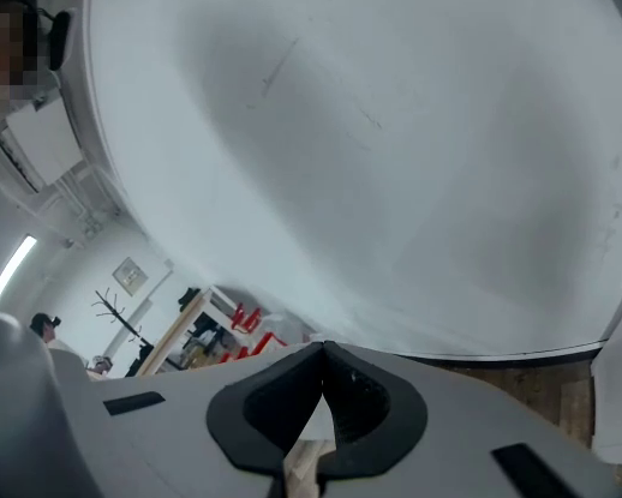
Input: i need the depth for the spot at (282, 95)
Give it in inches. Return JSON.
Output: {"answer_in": 7.9}
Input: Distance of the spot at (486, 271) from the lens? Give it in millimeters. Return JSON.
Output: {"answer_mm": 208}
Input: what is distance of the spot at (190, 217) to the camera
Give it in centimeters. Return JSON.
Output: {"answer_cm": 68.1}
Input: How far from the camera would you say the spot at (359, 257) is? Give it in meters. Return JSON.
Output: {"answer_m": 0.350}
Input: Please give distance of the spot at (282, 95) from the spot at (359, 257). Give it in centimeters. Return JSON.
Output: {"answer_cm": 30.0}
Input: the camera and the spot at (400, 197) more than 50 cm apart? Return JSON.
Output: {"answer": false}
